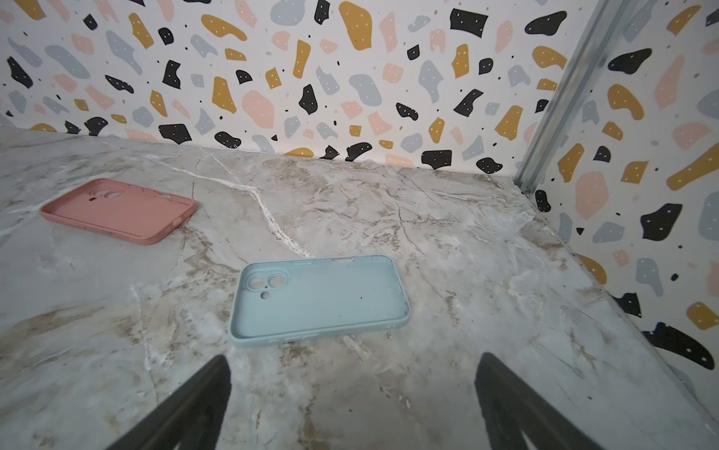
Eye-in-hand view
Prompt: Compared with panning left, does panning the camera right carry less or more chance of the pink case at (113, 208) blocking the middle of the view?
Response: less

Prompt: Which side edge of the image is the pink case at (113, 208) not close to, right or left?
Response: right

